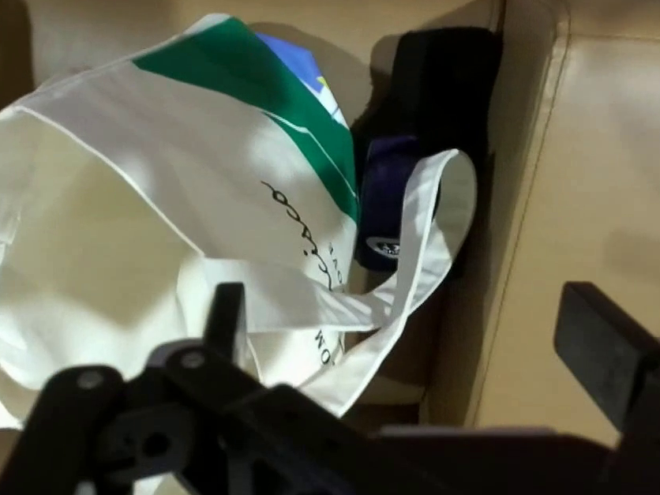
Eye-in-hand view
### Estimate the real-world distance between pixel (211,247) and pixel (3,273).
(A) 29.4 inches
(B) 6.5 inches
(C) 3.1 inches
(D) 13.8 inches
(B) 6.5 inches

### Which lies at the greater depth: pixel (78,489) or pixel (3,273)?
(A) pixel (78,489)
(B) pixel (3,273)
(B) pixel (3,273)

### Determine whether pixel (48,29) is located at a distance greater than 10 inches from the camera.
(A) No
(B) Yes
(B) Yes

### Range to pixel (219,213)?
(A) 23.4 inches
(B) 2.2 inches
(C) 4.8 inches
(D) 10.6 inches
(D) 10.6 inches

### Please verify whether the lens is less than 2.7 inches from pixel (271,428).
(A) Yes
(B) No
(B) No

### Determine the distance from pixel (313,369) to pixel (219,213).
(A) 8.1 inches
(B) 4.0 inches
(B) 4.0 inches

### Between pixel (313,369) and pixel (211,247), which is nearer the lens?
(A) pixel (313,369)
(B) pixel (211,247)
(B) pixel (211,247)

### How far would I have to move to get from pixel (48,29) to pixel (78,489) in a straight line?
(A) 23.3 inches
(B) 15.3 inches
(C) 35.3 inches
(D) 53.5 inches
(A) 23.3 inches

